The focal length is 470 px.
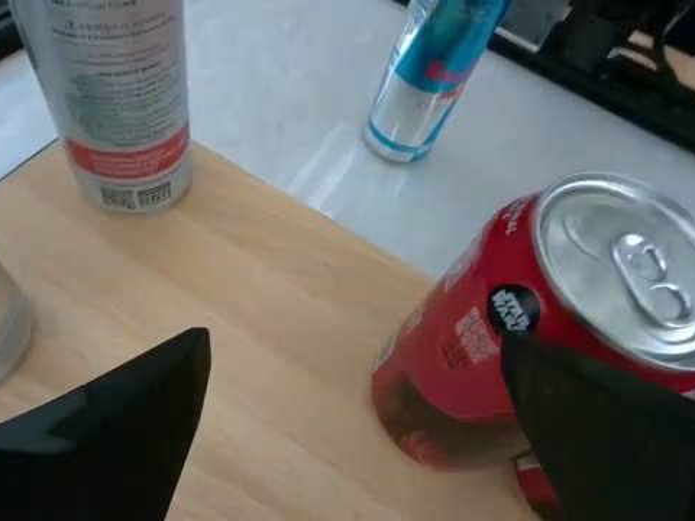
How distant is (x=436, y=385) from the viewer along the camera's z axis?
0.15m

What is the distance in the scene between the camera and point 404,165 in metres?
0.35

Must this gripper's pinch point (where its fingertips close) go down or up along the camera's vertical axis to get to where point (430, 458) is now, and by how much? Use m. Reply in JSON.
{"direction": "down", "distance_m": 0.057}

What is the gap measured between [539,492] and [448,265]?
0.506 ft

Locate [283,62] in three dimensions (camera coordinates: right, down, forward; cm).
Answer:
(-5.4, -16.3, 38.3)

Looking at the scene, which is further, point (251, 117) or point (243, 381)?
point (251, 117)

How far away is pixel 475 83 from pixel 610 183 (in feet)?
1.11

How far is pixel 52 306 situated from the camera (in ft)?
0.63

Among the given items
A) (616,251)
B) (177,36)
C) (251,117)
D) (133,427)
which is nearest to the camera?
(133,427)

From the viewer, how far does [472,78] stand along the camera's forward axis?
0.43m

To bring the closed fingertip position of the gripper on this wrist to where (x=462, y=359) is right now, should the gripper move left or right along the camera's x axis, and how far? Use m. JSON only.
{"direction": "right", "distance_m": 0.031}

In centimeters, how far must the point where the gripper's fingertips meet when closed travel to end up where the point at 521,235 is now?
4.9

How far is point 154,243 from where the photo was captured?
0.22 meters

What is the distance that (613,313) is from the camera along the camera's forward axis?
0.359 feet

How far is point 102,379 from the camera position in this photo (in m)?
0.07

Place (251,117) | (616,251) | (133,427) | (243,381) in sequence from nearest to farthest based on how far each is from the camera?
(133,427) → (616,251) → (243,381) → (251,117)

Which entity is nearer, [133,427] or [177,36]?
[133,427]

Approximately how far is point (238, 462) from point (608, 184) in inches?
6.18

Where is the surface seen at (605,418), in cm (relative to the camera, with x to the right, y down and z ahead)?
(4.1, 2.5, 7.7)

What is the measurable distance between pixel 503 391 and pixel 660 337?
41mm

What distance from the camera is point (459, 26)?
263 millimetres

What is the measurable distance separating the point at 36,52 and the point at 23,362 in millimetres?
118

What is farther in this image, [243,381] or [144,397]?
[243,381]

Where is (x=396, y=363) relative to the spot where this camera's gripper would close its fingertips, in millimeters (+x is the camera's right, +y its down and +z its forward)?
(16, 19, 68)

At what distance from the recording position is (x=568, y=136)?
1.381 feet

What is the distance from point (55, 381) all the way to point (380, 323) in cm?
14.2

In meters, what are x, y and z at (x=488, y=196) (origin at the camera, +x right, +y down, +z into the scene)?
(0.104, -0.048, 0.359)
